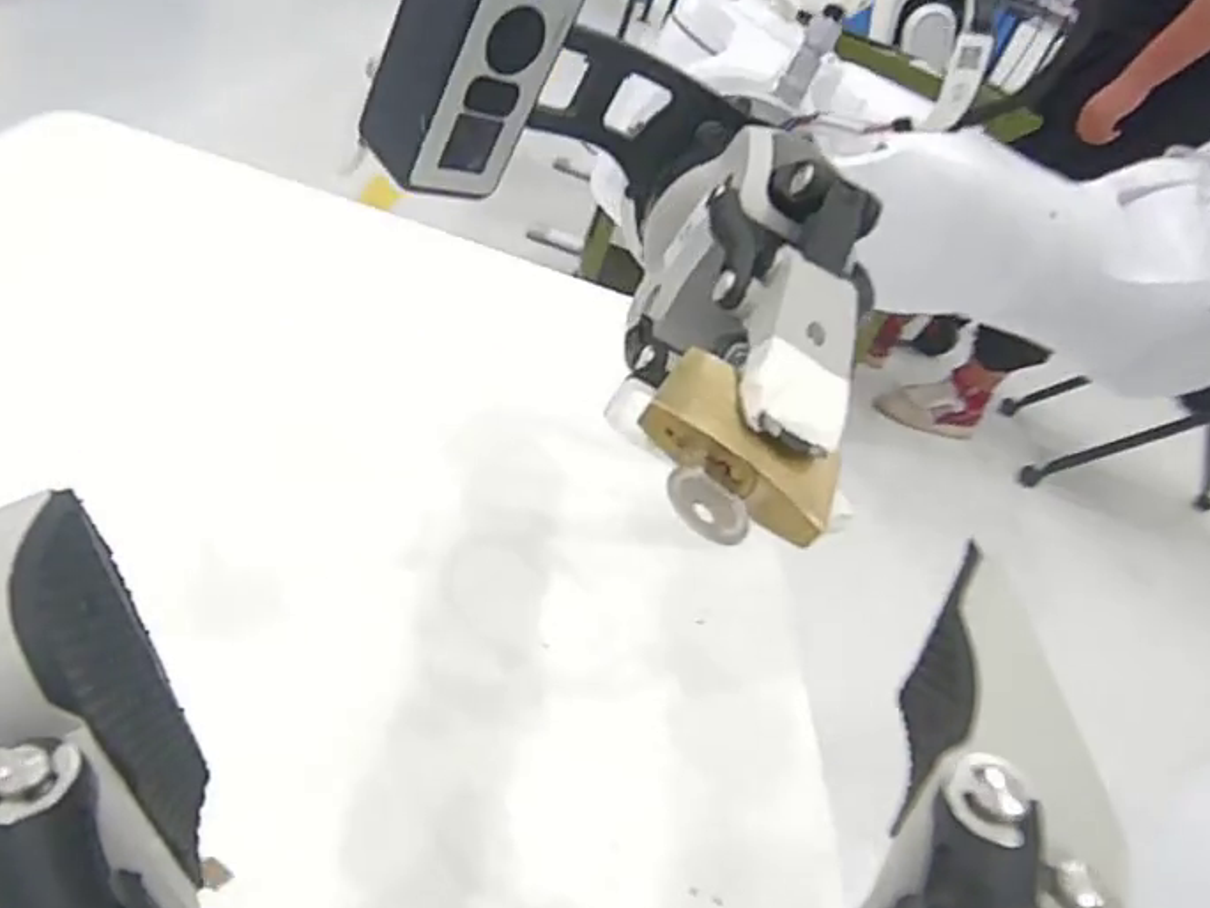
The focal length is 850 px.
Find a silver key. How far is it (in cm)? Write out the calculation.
Pixel: (710, 501)
Edges: (668, 476), (744, 537)
Apparent span = √((744 - 668)² + (537 - 476)²) = 97 px
Physical span ≈ 1.9 cm
Distance = focal length × physical span / apparent span = 850 × 1.9 / 97 = 16.6 cm
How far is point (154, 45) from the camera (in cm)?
271.5
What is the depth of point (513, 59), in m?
0.216
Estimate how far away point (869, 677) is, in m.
1.472
